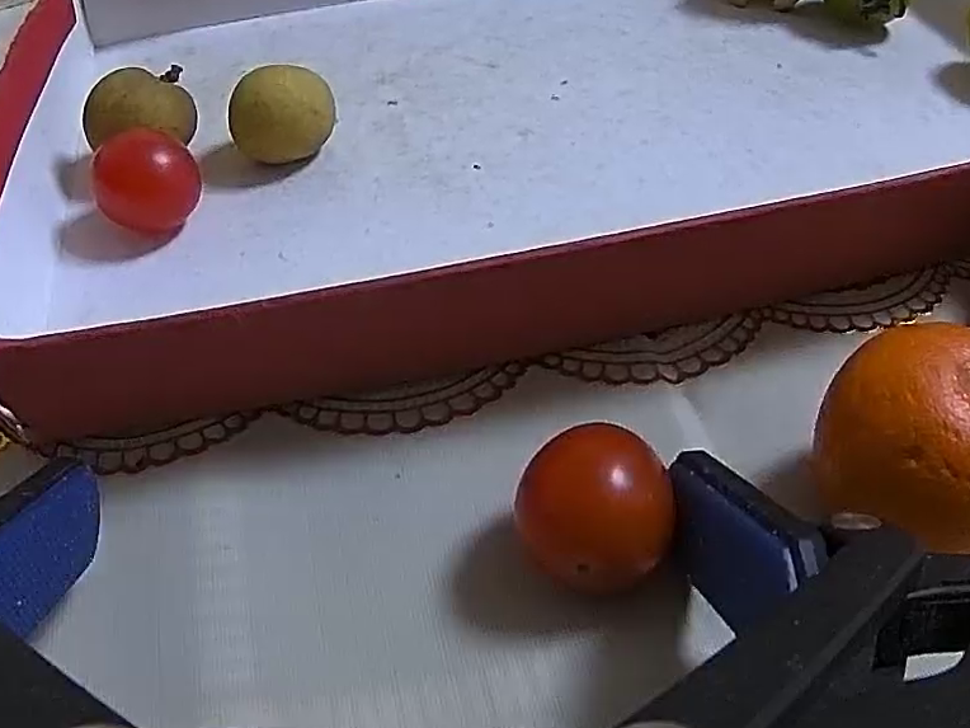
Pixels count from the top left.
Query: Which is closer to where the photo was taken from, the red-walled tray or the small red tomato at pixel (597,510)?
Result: the small red tomato
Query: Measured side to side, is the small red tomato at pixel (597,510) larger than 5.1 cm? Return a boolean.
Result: false
